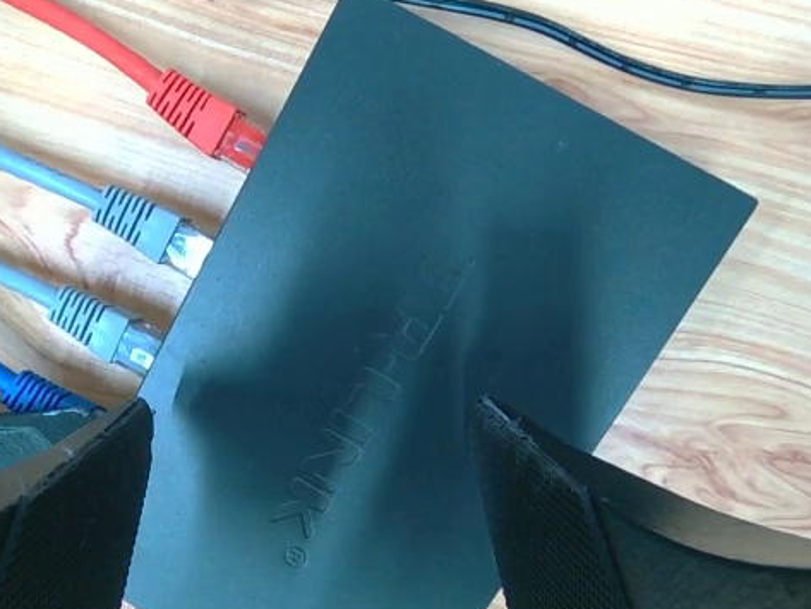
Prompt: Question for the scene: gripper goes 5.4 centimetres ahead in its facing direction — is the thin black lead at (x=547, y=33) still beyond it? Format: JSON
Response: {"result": true}

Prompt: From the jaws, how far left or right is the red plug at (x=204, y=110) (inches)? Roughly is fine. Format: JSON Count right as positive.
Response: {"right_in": -1}

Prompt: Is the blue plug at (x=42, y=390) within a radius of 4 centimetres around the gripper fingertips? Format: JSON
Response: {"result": false}

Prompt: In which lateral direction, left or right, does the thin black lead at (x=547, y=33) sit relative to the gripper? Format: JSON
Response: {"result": "right"}

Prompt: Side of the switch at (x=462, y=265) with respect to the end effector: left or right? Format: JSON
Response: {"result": "right"}

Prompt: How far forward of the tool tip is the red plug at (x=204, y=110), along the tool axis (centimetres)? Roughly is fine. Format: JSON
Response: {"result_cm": 6}

